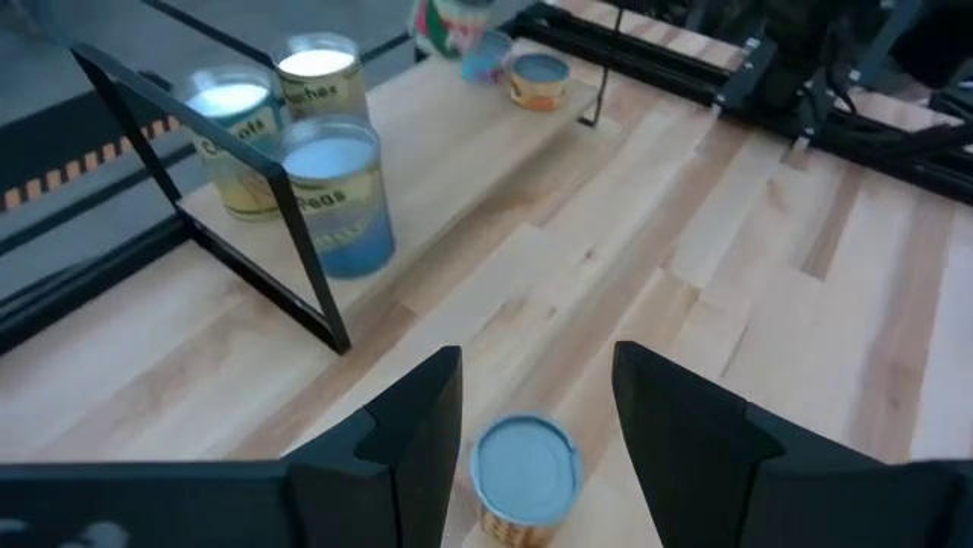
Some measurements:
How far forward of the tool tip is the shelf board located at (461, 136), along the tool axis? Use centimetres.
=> 42.1
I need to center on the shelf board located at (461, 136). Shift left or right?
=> left
